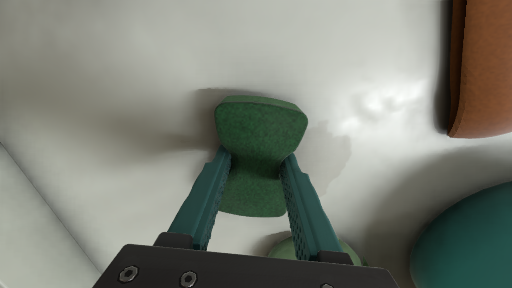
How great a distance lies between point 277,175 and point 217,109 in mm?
68

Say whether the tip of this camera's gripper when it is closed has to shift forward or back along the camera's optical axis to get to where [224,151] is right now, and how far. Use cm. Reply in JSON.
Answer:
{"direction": "back", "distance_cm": 2.1}

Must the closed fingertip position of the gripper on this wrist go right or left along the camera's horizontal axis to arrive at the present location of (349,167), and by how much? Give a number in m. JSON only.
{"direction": "right", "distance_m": 0.088}

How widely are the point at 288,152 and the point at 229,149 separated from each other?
44 millimetres

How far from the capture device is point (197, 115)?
0.16 metres

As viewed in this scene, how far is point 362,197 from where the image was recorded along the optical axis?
0.19 metres

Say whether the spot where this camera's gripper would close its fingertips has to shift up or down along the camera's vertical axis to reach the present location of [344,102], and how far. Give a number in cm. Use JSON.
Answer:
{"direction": "up", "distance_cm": 4.4}

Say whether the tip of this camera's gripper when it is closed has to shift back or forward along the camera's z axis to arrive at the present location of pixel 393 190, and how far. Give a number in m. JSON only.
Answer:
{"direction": "forward", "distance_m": 0.021}

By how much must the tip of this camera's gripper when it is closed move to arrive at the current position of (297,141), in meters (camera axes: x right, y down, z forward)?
(0.030, -0.012, -0.030)

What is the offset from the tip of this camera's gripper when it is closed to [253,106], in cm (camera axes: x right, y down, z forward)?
(-0.2, -3.5, -4.0)

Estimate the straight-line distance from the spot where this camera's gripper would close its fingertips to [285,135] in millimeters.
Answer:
42

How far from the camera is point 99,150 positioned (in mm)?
178

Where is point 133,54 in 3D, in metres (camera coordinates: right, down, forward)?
(-0.094, -0.069, 0.147)

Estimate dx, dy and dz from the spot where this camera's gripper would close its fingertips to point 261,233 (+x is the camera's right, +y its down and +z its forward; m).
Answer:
(0.006, 0.090, 0.045)

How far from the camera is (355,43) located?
0.14 metres

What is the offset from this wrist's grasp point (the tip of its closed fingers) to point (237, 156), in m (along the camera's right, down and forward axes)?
(-0.014, -0.001, -0.025)

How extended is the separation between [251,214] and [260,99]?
0.10m

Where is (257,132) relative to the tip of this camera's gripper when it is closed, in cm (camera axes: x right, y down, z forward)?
(0.1, -1.8, -3.3)

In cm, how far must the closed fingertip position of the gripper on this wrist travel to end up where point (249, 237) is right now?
10.7

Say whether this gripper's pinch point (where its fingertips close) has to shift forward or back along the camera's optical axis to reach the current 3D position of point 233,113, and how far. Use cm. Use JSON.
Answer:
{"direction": "back", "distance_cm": 3.8}
